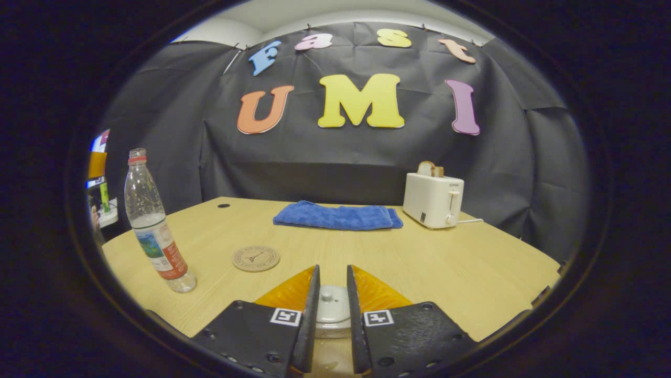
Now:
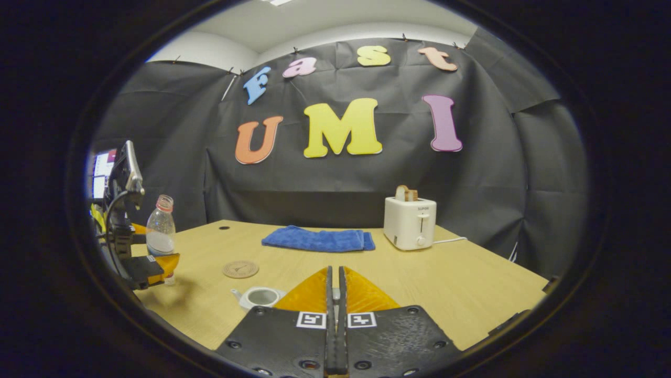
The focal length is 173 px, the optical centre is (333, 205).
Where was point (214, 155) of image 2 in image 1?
[213, 126]
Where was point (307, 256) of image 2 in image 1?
[332, 236]
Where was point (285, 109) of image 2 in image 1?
[297, 79]
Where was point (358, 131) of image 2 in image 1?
[380, 104]
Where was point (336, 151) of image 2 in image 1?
[355, 122]
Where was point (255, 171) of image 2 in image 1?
[259, 141]
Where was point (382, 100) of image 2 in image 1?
[404, 77]
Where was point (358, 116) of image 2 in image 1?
[379, 90]
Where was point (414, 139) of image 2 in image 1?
[436, 118]
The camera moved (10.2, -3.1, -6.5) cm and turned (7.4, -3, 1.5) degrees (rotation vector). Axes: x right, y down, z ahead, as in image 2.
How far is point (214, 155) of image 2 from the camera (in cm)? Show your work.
In image 1: (213, 126)
Lens distortion: too large to triangulate
Depth: about 91.0 cm
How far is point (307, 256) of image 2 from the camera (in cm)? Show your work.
In image 1: (332, 236)
Lens distortion: too large to triangulate
Depth: about 48.4 cm
